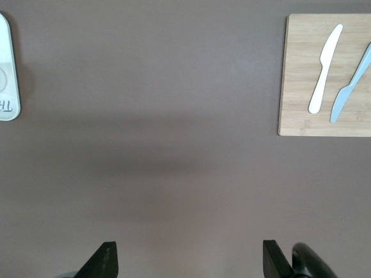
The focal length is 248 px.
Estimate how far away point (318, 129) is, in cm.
53.0
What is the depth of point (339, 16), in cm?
47.8
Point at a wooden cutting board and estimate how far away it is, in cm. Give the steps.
Pixel: (300, 96)
Opposite edges: (343, 14), (343, 136)
Size in the image = 136 - 14 = 122 px
True size ≈ 24.3 cm
Depth = focal length × true size / size in the image = 248 × 24.3 / 122 = 49.4 cm
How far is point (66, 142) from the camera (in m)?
0.557
